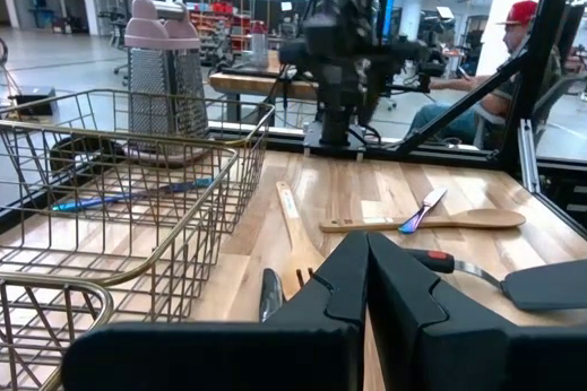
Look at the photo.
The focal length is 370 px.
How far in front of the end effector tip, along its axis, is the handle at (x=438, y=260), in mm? 245 mm
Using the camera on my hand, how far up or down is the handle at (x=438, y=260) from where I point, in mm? down by 147 mm
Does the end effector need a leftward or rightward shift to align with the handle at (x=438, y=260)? right
